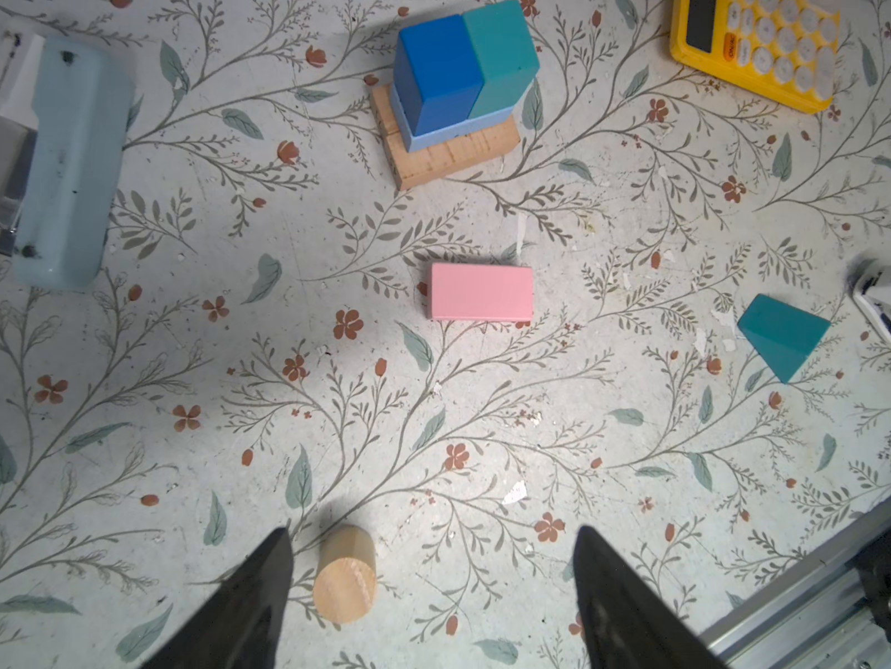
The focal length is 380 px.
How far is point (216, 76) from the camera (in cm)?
20.0
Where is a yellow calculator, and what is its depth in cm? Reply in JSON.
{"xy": [763, 45], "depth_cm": 25.2}
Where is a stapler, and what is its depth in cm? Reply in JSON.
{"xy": [25, 191], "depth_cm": 16.1}
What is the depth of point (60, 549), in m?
0.184
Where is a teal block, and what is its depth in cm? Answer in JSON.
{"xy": [782, 330], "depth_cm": 24.9}
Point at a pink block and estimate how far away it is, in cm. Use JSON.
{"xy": [474, 291], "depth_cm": 21.1}
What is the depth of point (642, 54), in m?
0.250
